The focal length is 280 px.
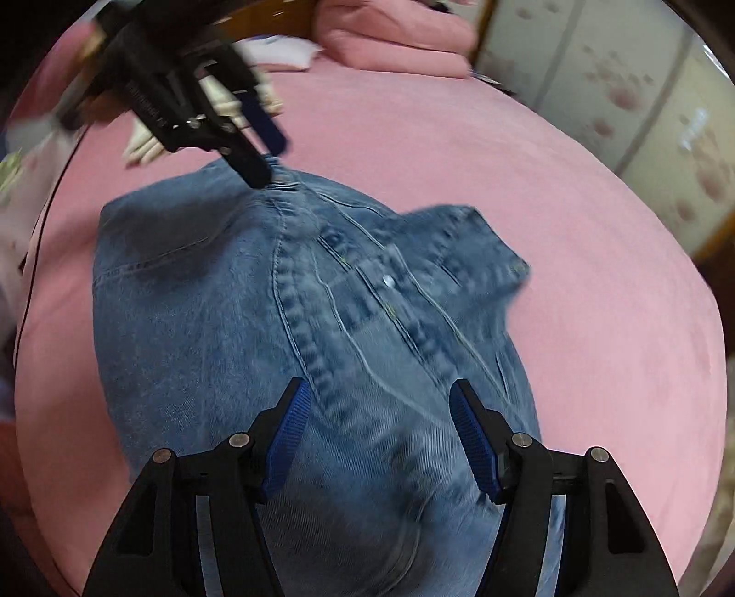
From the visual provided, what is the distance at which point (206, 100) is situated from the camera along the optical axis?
0.147 meters

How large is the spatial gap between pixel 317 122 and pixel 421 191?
266mm

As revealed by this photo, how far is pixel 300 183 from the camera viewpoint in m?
0.324

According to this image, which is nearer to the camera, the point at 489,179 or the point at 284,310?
the point at 284,310

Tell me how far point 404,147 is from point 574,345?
423mm

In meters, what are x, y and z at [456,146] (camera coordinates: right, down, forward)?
(0.174, -0.338, 0.482)

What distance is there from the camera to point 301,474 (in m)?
0.179

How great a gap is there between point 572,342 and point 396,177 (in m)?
0.344

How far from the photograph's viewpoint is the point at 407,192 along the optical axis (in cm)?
37.6

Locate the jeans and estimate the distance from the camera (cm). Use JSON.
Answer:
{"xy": [206, 331], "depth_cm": 21.7}

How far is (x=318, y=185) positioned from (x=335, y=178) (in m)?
0.049

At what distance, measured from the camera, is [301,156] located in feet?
1.252

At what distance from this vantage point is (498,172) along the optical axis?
0.463 meters

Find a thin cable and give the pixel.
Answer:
(44, 217)

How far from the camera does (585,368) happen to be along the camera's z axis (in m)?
0.291

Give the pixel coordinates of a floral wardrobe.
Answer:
[644,92]

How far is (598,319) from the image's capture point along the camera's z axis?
0.335 m

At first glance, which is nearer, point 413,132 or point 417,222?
point 417,222

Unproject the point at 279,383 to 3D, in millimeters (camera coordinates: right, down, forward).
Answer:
(-73, 56, 211)

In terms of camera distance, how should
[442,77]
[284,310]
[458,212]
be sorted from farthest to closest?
[442,77] → [458,212] → [284,310]
